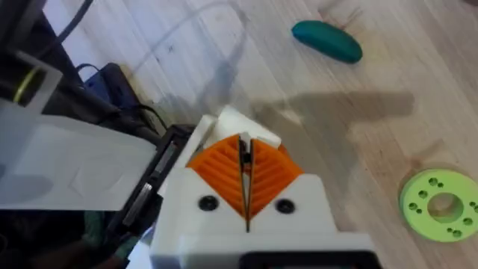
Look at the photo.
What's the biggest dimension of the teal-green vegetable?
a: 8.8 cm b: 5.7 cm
a
